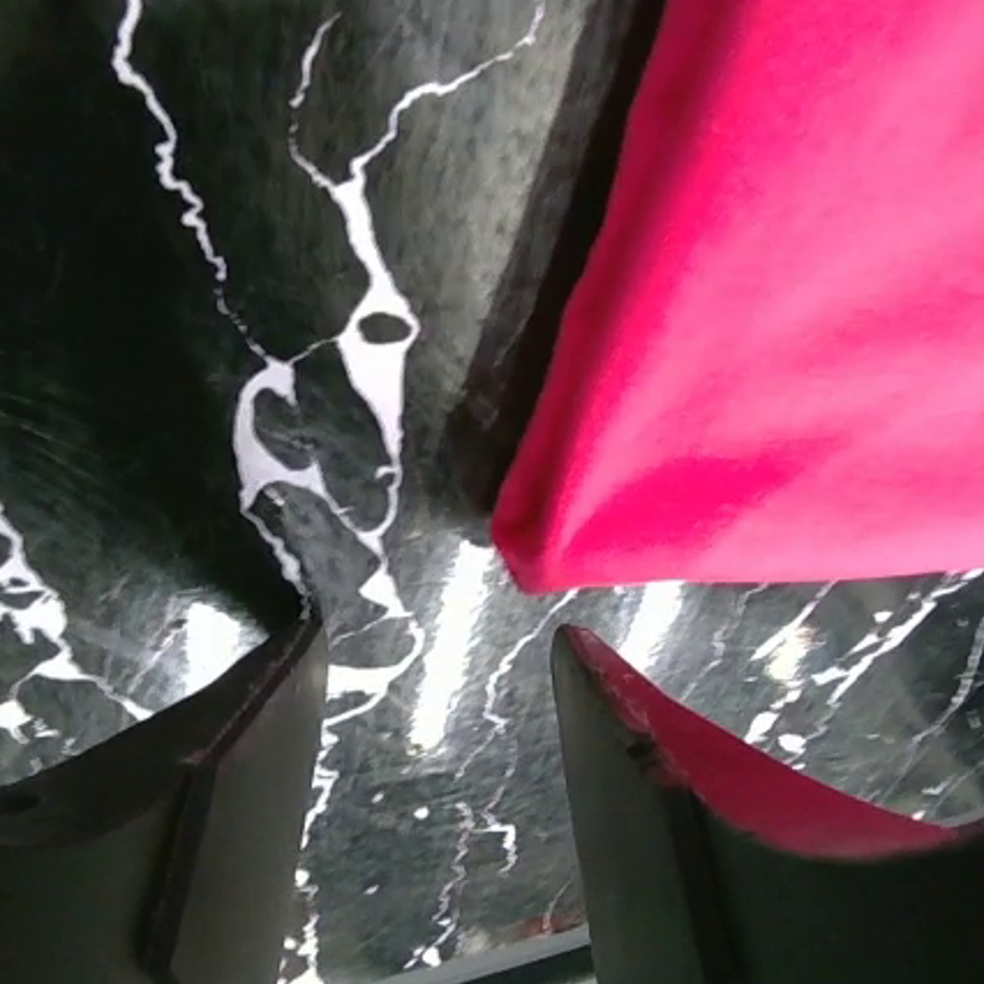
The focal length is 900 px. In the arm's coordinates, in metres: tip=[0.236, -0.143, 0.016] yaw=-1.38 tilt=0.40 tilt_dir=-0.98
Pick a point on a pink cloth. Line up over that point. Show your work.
Pink cloth: at (869, 338)
Spot straight below the gripper: (414, 606)
Offset right in the image ≈ 0.064 m
Offset up in the image ≈ 0.049 m
Image right, in the arm's axes = (cos(yaw), sin(yaw)) = (cos(-1.38), sin(-1.38)) = (0.190, -0.982)
Image up, in the arm's axes = (-sin(yaw), cos(yaw)) = (0.982, 0.190)
Move = offset right × image right + offset up × image up = 0.064 × (0.190, -0.982) + 0.049 × (0.982, 0.190) = (0.060, -0.054) m
New position = tip + move = (0.236, -0.143) + (0.060, -0.054) = (0.296, -0.197) m
Distance to move = √(0.060² + (-0.054)²) = 0.081 m
Lined up before the move (within 0.02 m)? 0.081 ≥ 0.02, so no
